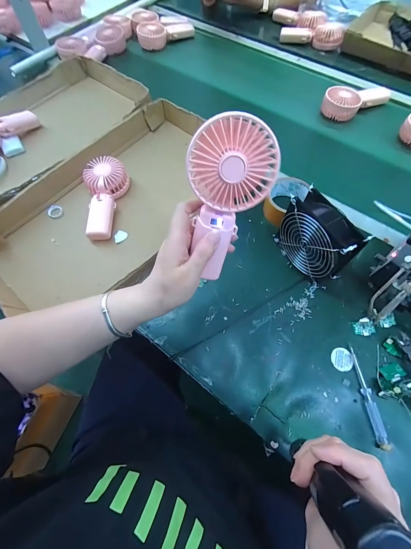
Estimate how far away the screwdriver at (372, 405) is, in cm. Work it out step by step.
Opposite edges: (352, 348), (385, 450)
True size parallel to the image plane ~ 15.6 cm
Apparent size = sqrt((385 - 352)**2 + (450 - 348)**2) = 107 px
Focal length ~ 260 px
Distance = focal length * true size / apparent size = 260 * 15.6 / 107 = 37.9 cm
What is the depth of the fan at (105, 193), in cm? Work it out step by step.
Opposite edges: (104, 155), (109, 239)
True size parallel to the image plane ~ 16.7 cm
Apparent size = sqrt((109 - 104)**2 + (239 - 155)**2) = 84 px
Distance = focal length * true size / apparent size = 260 * 16.7 / 84 = 51.7 cm
